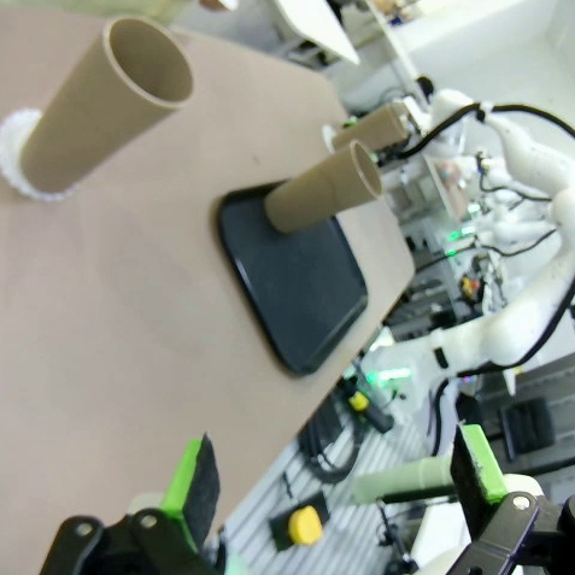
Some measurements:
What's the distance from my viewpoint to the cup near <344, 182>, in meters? 0.553 m.
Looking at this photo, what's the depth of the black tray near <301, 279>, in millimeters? 660 mm.
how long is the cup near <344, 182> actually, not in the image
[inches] 6.7 in.
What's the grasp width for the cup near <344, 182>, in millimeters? 73 mm.
